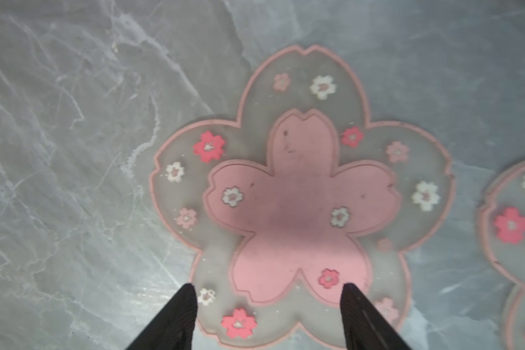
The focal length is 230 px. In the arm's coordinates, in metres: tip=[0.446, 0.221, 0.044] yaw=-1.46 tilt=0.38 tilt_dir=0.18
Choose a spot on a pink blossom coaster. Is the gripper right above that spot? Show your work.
Pink blossom coaster: at (301, 192)
Spot straight below the gripper: (267, 261)
Offset right in the image ≈ 0.018 m
Offset up in the image ≈ 0.035 m
Image right, in the arm's axes = (cos(yaw), sin(yaw)) = (cos(-1.46), sin(-1.46)) = (0.111, -0.994)
Image up, in the arm's axes = (-sin(yaw), cos(yaw)) = (0.994, 0.111)
Move = offset right × image right + offset up × image up = 0.018 × (0.111, -0.994) + 0.035 × (0.994, 0.111) = (0.037, -0.014) m
Target = tip + move = (0.446, 0.221) + (0.037, -0.014) = (0.483, 0.207) m
Length of the move = √(0.037² + (-0.014)²) = 0.040 m
Lined up (within 0.02 m)? 0.040 ≥ 0.02, so no
